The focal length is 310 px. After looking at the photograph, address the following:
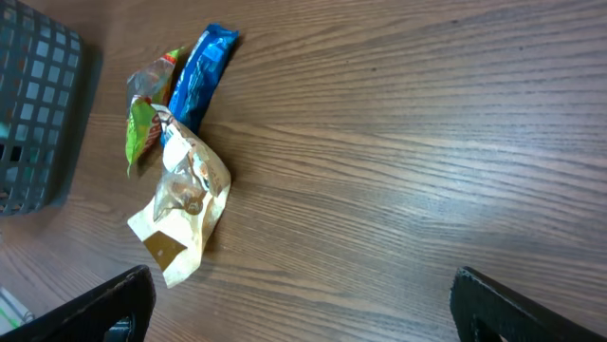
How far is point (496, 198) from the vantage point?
0.841 ft

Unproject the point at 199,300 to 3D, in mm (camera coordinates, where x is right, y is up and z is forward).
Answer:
(-135, -175, 409)

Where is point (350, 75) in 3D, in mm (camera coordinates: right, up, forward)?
(54, 102, 334)

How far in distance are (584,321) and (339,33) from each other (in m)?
0.334

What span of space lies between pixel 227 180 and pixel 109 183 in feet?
0.953

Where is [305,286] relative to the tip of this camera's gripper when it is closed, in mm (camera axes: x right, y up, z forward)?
(6, -92, 240)

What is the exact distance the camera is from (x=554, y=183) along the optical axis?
0.238 meters

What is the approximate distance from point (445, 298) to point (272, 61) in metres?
0.323

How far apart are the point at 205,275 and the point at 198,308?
0.045 m

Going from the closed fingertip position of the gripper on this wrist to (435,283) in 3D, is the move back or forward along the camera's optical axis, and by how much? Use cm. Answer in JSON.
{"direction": "forward", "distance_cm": 17.8}

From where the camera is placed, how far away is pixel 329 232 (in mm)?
328

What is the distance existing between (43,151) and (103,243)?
196mm

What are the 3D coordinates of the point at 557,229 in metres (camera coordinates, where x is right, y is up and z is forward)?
(0.198, -0.046, 0.235)

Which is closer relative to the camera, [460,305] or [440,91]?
[460,305]

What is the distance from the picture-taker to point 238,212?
392mm

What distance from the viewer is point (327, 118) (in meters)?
0.343

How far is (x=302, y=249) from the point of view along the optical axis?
1.121 feet

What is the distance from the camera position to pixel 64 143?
56.7 centimetres

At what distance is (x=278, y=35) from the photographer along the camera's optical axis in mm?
390

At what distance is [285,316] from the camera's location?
1.125ft

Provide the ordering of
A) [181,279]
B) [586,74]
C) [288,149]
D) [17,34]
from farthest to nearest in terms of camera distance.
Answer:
1. [17,34]
2. [181,279]
3. [288,149]
4. [586,74]

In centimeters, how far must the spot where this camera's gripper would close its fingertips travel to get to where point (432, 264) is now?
22.2

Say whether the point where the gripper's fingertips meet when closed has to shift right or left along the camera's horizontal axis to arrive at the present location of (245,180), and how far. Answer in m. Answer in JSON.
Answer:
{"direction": "left", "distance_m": 0.070}

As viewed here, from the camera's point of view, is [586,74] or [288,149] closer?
[586,74]

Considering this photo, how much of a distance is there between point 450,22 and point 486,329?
0.292 meters

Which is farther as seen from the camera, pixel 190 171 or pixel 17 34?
pixel 17 34

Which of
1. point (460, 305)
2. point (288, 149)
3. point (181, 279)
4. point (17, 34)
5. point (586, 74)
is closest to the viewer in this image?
point (460, 305)
